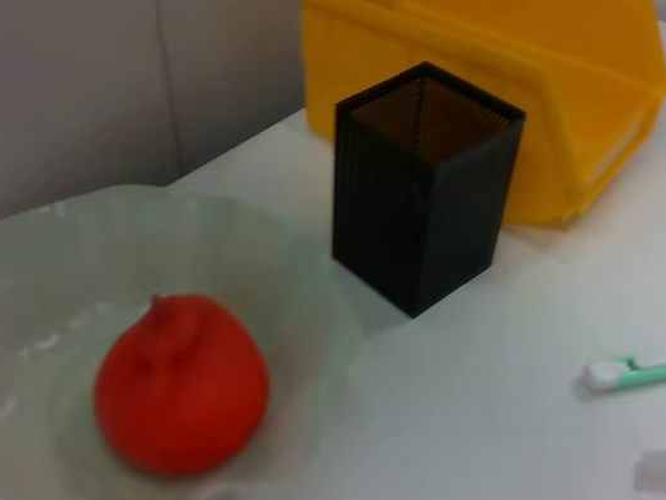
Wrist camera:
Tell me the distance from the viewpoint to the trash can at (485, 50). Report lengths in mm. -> 425 mm
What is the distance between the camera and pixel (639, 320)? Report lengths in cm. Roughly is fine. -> 44 cm
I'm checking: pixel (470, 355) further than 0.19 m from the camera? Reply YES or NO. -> YES
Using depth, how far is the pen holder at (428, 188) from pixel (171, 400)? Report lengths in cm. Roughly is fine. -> 16 cm
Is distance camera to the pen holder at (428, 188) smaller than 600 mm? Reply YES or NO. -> YES
